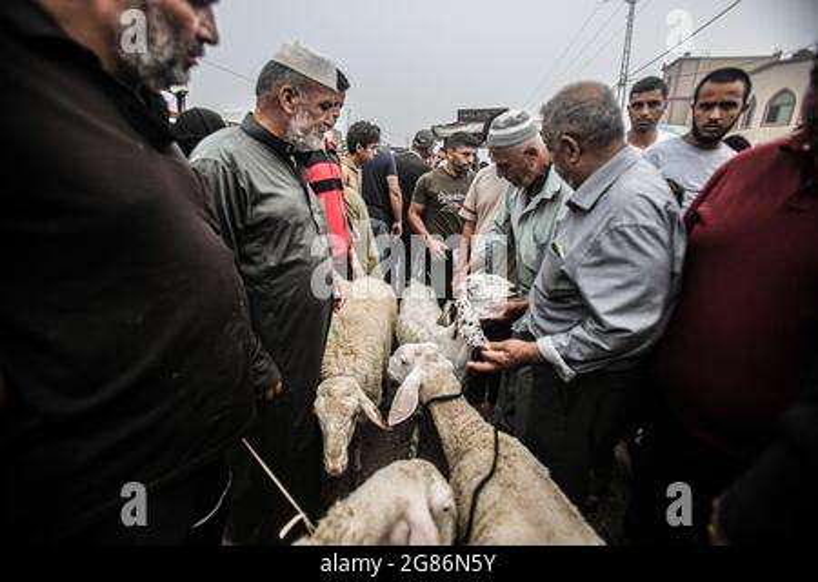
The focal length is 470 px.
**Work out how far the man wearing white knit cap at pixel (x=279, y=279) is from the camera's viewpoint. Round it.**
Around 1.4m

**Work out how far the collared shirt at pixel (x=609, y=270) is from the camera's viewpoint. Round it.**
Around 1.2m

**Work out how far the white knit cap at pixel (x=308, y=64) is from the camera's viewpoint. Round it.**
Around 1.5m

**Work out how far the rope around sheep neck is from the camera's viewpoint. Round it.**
Around 1.2m

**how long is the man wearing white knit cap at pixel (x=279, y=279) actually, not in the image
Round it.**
Around 1.5m

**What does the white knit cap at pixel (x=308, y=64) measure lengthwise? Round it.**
Around 0.2m

